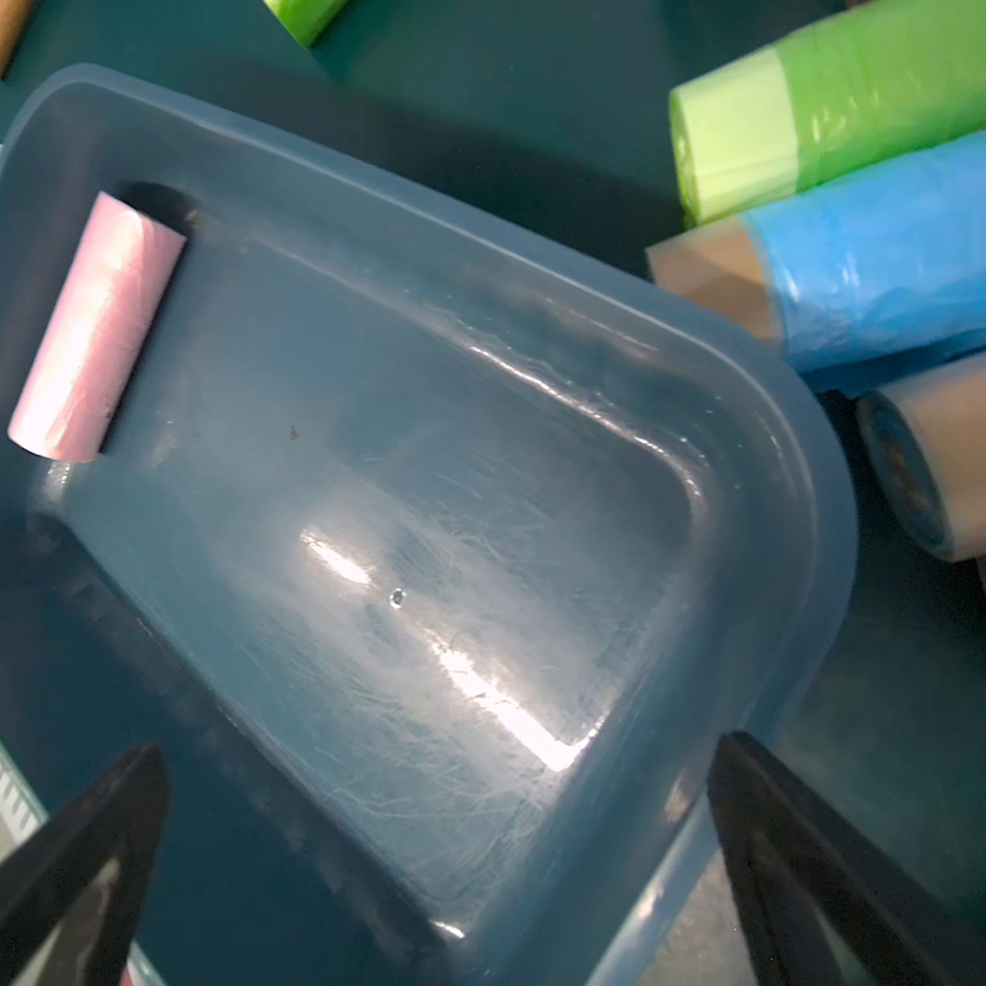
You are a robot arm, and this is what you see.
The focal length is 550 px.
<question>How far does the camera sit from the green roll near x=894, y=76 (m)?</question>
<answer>0.142 m</answer>
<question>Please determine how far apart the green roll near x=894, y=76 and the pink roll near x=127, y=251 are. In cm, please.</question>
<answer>29.0 cm</answer>
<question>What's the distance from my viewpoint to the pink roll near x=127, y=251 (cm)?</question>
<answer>26.7 cm</answer>
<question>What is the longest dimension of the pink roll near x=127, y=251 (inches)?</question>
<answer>4.9 in</answer>
